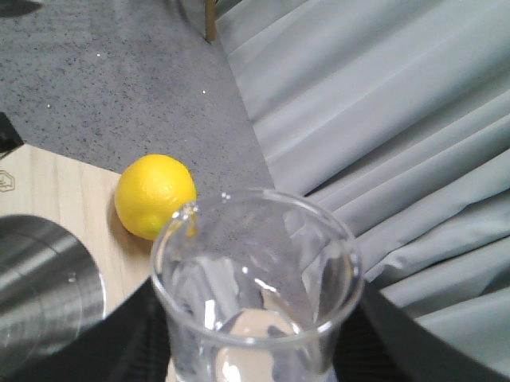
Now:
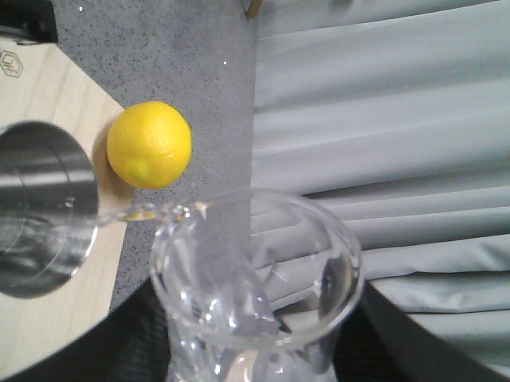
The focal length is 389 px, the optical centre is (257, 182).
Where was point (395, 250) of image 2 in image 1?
[439, 192]
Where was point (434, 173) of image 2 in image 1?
[445, 103]
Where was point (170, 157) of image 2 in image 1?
[176, 200]
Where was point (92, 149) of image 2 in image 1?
[106, 223]
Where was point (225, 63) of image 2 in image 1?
[204, 92]
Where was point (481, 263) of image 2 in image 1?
out of view
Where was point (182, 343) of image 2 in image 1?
moved
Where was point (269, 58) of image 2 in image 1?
[244, 68]
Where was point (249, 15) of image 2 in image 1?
[209, 39]
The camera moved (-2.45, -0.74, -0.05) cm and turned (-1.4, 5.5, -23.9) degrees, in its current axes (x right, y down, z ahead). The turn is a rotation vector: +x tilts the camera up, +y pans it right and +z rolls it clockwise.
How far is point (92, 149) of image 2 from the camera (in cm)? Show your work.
In image 1: (106, 223)
Lens distortion: small
Without the rotation = (106, 223) rotated by (1.4, -5.5, 23.9) degrees = (60, 140)
Parallax in x = 60 - 92 = -32 px
Pixels from centre = 60 - 257 = -197 px
Depth = (focal length * move right - pixels from centre * move ahead) / parallax = (389 * (-2.45) - (-197) * (-0.05)) / (-32) = (-953.05 - 9.85) / (-32) = -962.9 / (-32) = 30.1 cm
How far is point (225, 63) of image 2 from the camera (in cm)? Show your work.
In image 1: (204, 92)
Lens distortion: small
Without the rotation = (204, 92) rotated by (1.4, -5.5, 23.9) degrees = (210, 59)
Parallax in x = 210 - 225 = -15 px
Pixels from centre = 210 - 257 = -47 px
Depth = (focal length * move right - pixels from centre * move ahead) / parallax = (389 * (-2.45) - (-47) * (-0.05)) / (-15) = (-953.05 - 2.35) / (-15) = -955.4 / (-15) = 63.7 cm
